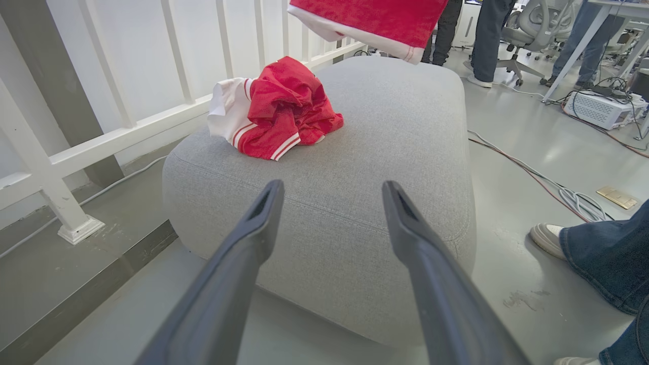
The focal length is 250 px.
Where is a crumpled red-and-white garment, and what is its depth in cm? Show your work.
Pixel: (279, 111)
Endpoints: (215, 135), (323, 88)
Size in pixels = √((323 − 215)² + (135 − 88)²) = 118 px
Actual size ≈ 19.2 cm
Distance = focal length × actual size ÷ size in pixels = 250 × 19.2 ÷ 118 = 40.7 cm
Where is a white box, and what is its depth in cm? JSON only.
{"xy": [598, 109], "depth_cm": 159.7}
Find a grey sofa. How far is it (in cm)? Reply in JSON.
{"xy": [386, 152], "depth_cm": 41.2}
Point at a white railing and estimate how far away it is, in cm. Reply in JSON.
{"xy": [127, 132], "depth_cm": 60.8}
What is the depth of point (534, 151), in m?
1.267
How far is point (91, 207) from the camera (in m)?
0.640
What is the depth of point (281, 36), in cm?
119.6
